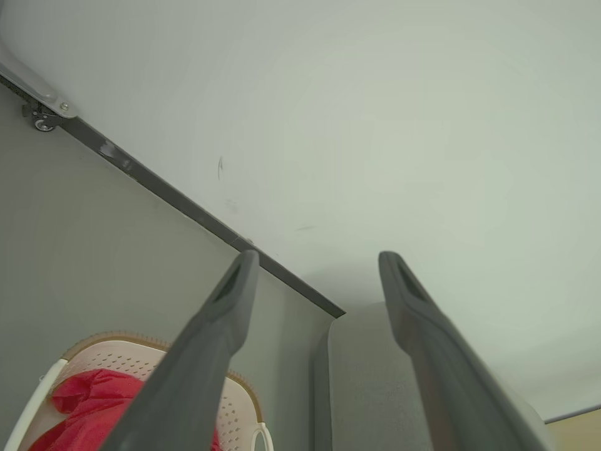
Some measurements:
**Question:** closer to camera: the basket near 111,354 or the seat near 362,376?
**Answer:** basket

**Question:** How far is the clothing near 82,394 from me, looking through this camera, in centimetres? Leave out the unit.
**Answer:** 42.4

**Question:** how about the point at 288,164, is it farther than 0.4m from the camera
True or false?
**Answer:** True.

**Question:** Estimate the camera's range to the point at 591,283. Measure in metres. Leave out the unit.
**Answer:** 0.914

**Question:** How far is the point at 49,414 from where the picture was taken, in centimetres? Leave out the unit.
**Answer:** 40.2

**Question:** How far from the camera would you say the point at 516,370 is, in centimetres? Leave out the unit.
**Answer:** 124.8

